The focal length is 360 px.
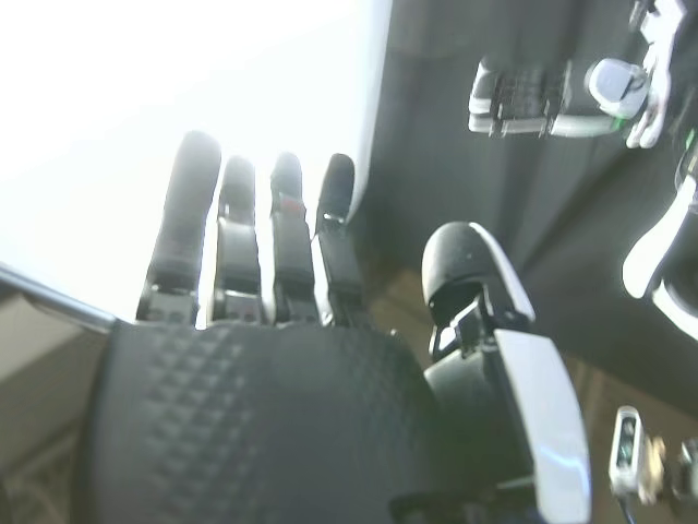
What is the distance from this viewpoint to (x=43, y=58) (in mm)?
367

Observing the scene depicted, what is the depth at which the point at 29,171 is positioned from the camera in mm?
404

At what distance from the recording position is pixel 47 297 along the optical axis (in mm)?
443

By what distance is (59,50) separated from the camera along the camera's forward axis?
14.72 inches

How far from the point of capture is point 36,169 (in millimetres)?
408
